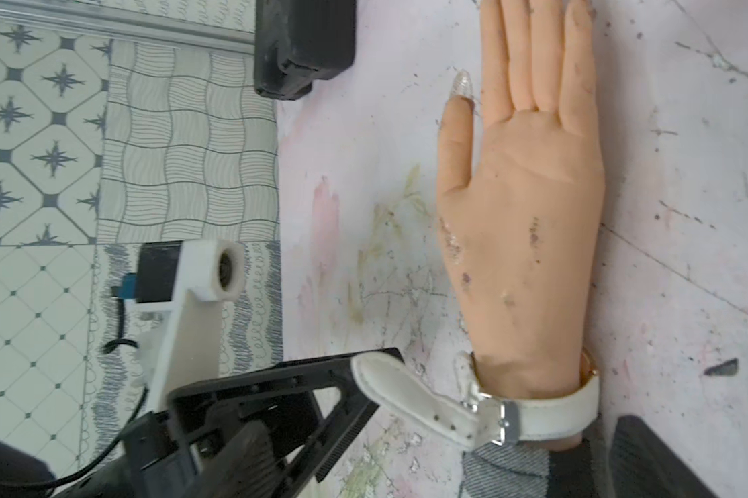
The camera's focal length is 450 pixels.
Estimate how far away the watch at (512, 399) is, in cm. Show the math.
True size ≈ 8.6 cm
Edges: (373, 400), (599, 399)
Size in the image = √((599 - 373)² + (400 - 399)²) = 226 px
Distance from the camera = focal length · true size / size in the image = 450 · 8.6 / 226 = 17.1 cm
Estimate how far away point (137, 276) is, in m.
0.241
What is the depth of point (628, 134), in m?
0.183
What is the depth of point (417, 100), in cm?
34.0
